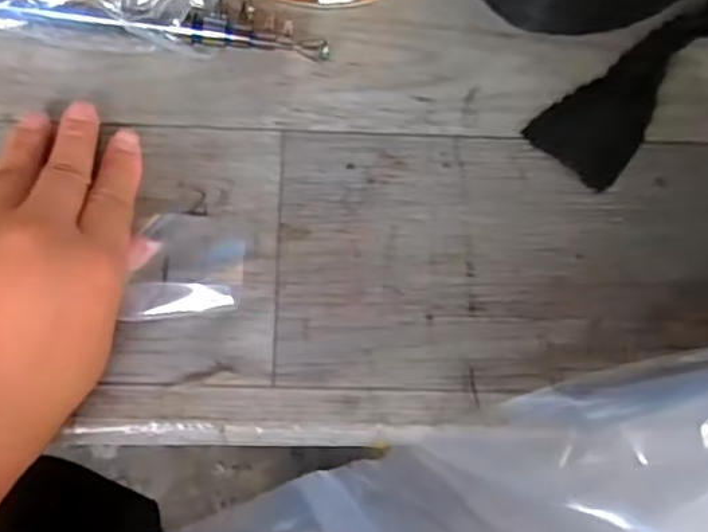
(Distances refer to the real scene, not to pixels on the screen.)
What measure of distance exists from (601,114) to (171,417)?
22.9 centimetres

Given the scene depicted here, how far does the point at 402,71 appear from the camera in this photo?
35.4 cm

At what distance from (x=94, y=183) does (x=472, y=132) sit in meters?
0.166

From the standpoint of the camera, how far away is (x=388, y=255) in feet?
1.041

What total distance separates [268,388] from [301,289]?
4.3 centimetres

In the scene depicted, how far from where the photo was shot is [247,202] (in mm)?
321

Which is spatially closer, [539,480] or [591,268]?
[539,480]

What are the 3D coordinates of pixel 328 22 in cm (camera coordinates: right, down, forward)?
(-1.3, -11.7, 36.1)

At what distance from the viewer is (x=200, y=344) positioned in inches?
11.57

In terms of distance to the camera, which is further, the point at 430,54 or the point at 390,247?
the point at 430,54

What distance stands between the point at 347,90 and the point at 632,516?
0.212 meters

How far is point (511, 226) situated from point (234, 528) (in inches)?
10.30

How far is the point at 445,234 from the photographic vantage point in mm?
323

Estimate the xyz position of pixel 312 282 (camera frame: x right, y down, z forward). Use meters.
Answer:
(-0.017, 0.007, 0.309)

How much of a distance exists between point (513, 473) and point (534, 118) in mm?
158

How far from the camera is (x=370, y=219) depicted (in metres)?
0.322

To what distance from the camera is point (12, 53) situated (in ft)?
1.123

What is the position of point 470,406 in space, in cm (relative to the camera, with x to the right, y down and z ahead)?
(4.5, 5.4, 29.3)

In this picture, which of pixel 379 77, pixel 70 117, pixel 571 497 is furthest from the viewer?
pixel 379 77

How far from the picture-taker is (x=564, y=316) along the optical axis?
0.311 meters

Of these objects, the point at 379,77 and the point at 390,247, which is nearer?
the point at 390,247

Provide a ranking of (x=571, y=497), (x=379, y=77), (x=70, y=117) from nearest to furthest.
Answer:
(x=571, y=497) < (x=70, y=117) < (x=379, y=77)

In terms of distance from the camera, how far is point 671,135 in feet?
1.145
